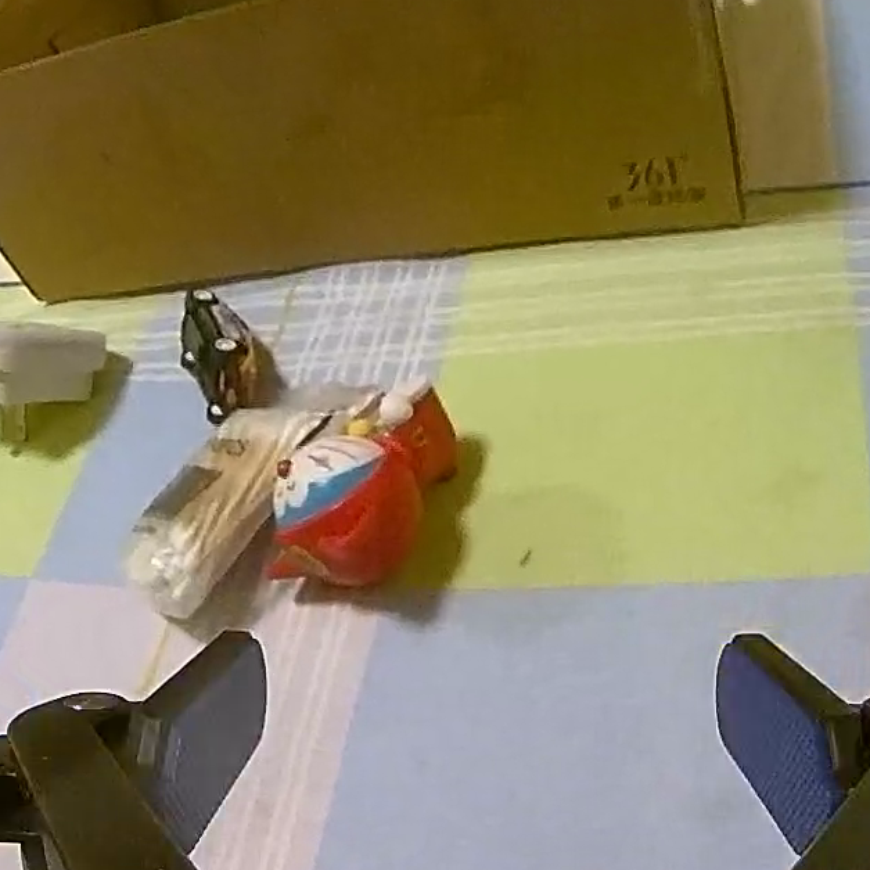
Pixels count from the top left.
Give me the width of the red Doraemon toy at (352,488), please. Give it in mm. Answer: 42 mm or so.
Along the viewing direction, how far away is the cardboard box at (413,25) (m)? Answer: It's roughly 0.328 m from the lens.
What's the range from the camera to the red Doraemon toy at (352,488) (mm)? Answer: It's roughly 291 mm from the lens.
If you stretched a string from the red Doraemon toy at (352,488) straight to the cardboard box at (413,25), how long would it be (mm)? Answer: It's about 154 mm.
